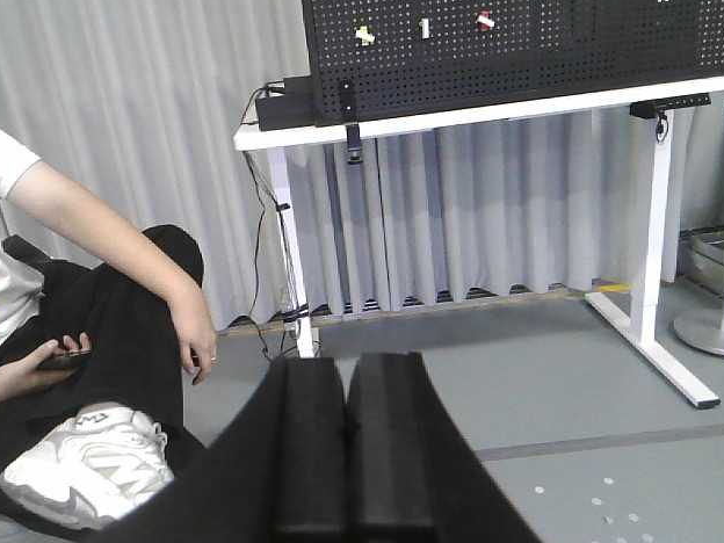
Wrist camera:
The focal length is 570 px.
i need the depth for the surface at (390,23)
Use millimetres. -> 1175 millimetres
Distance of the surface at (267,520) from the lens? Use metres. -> 0.072 metres
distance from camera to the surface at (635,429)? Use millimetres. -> 1493 millimetres
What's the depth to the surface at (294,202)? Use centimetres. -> 201.4 centimetres
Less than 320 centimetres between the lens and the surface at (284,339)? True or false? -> True
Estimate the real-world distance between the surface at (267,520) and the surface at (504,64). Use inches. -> 50.8 inches
